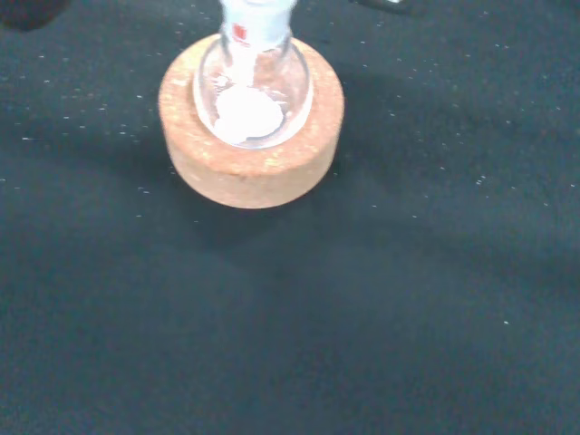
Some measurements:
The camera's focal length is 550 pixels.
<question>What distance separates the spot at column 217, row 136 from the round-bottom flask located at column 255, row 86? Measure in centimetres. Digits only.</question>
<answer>2.5</answer>
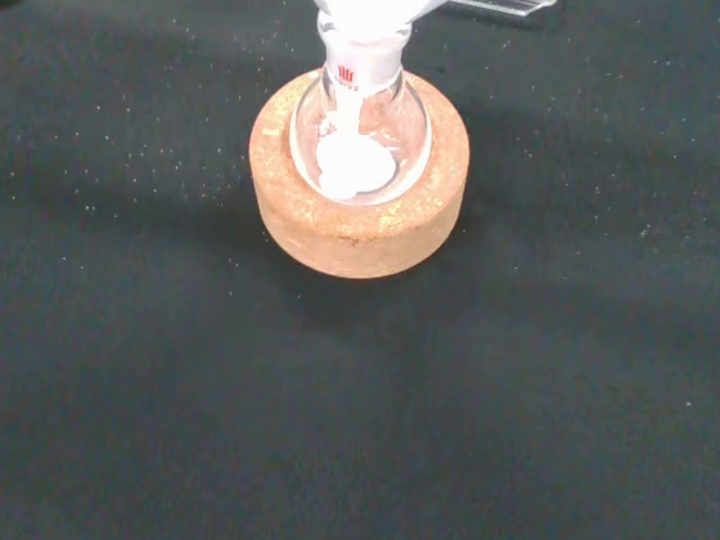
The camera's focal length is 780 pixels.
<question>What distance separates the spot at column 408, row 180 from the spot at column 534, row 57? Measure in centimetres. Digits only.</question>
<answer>11.3</answer>
